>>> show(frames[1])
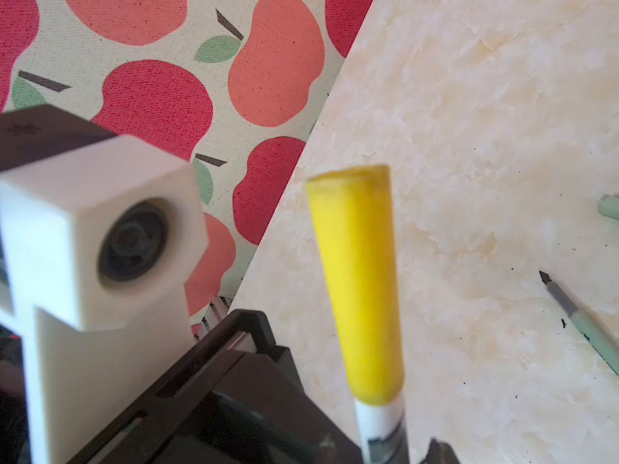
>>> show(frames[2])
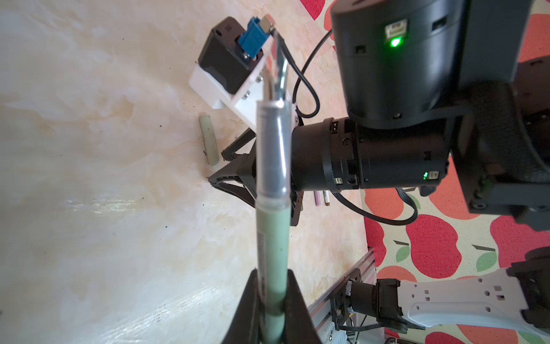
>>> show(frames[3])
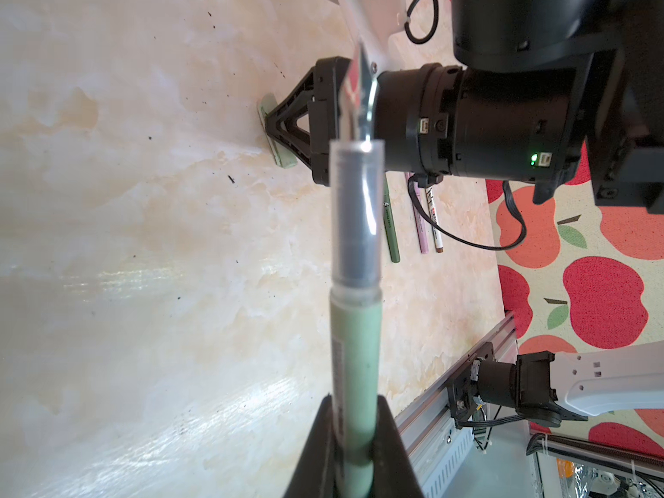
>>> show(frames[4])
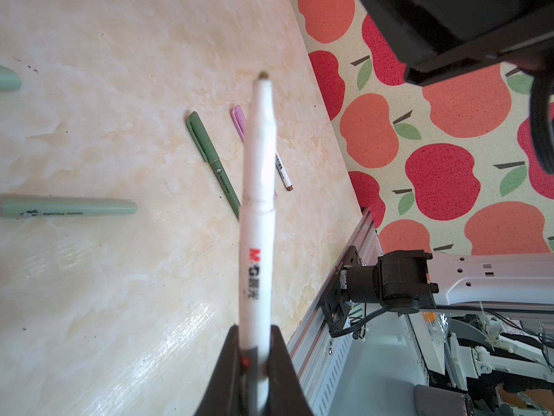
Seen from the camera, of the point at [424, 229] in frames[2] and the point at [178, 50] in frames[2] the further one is the point at [424, 229] in frames[2].
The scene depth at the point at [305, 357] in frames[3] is 0.26 m.
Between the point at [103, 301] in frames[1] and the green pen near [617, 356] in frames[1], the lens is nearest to the point at [103, 301] in frames[1].
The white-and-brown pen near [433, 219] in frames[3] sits 0.45 m from the camera.
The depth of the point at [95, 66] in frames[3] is 0.18 m.
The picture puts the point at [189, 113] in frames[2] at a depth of 0.23 m.
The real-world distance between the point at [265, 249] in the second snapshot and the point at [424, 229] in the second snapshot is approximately 0.80 m.
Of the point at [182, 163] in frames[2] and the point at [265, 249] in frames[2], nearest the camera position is the point at [265, 249] in frames[2].
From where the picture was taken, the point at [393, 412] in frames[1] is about 0.07 m away.
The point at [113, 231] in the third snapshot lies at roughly 0.17 m from the camera.
